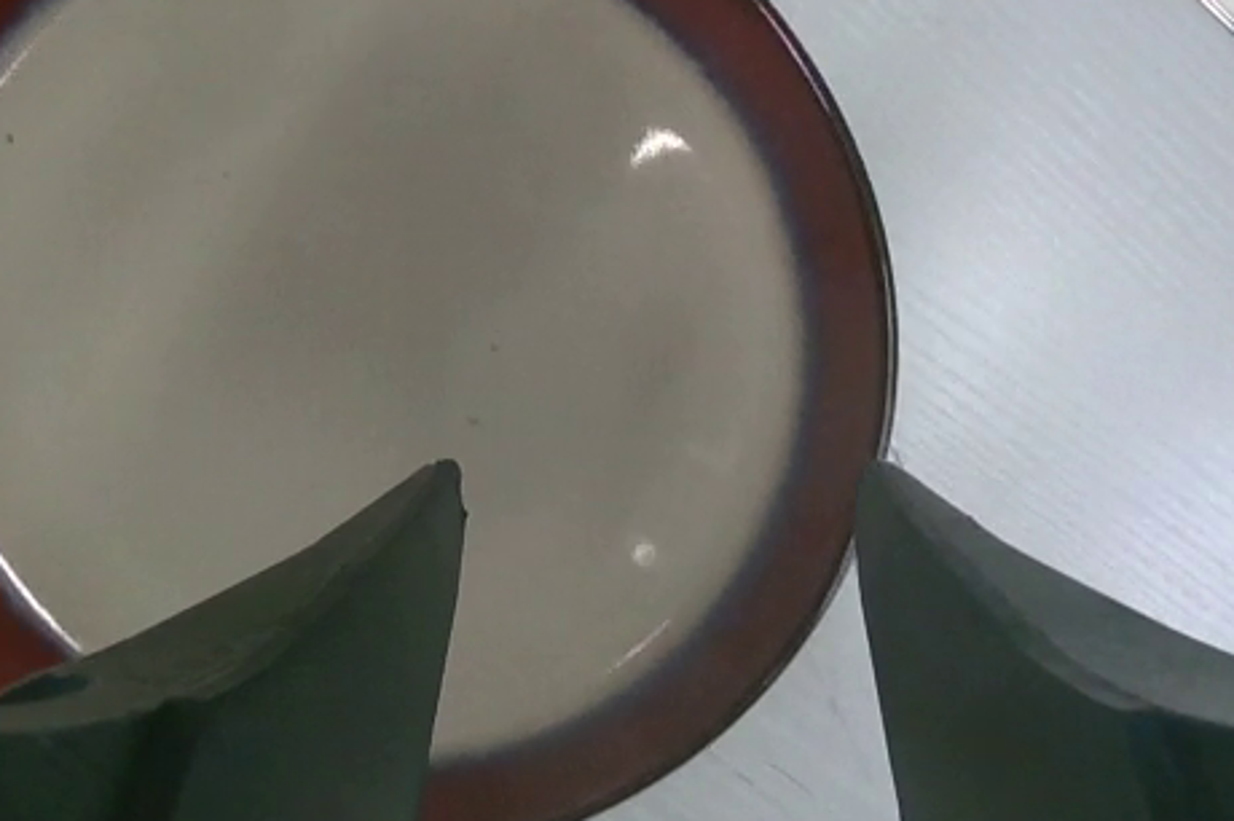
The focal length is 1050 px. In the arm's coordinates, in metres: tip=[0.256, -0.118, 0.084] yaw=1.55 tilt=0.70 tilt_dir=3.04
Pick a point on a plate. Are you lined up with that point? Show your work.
Plate: pixel (301, 143)
Spot straight below the gripper: (641, 399)
Error right in the image ≈ -0.063 m
Error up in the image ≈ 0.051 m
Image right, in the arm's axes = (cos(yaw), sin(yaw)) = (cos(1.55), sin(1.55)) = (0.021, 1.000)
Image up, in the arm's axes = (-sin(yaw), cos(yaw)) = (-1.000, 0.021)
Move = error right × image right + error up × image up = -0.063 × (0.021, 1.000) + 0.051 × (-1.000, 0.021) = (-0.052, -0.062) m
Goal = tip + move = (0.256, -0.118) + (-0.052, -0.062) = (0.204, -0.180) m
Distance to move = √((-0.052)² + (-0.062)²) = 0.081 m
Lined up (within 0.02 m)? 0.081 ≥ 0.02, so no
